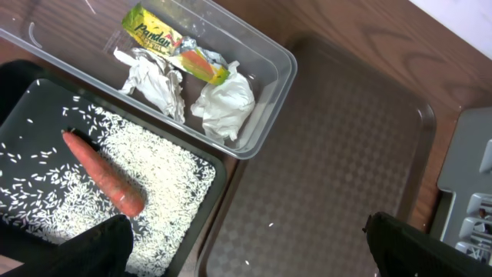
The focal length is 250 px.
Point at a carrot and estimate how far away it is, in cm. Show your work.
Pixel: (125, 197)
Opposite edges: (62, 135), (139, 212)
Apparent span = sqrt((139 - 62)**2 + (212 - 135)**2) = 109 px
True span ~ 12.8 cm
Depth = focal length * true span / apparent span = 250 * 12.8 / 109 = 29.4 cm
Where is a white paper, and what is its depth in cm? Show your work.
Pixel: (154, 77)
Opposite edges: (144, 95), (163, 59)
Apparent span = sqrt((163 - 144)**2 + (95 - 59)**2) = 41 px
True span ~ 5.2 cm
Depth = focal length * true span / apparent span = 250 * 5.2 / 41 = 31.7 cm
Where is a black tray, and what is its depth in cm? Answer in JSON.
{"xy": [21, 74], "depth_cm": 27.4}
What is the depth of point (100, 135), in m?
0.310
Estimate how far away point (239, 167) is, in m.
0.353
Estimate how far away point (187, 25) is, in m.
0.327
